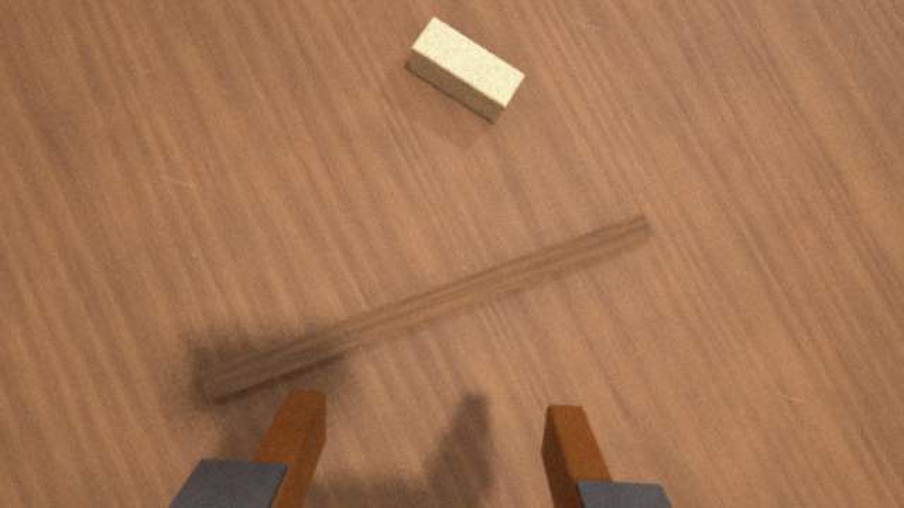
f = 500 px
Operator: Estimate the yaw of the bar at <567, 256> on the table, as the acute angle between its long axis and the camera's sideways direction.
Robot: 21°
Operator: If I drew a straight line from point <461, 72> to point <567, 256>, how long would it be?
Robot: 11.2 centimeters
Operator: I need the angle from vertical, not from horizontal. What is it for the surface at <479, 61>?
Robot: 90°
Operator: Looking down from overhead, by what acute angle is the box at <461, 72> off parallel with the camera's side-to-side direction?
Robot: 30°
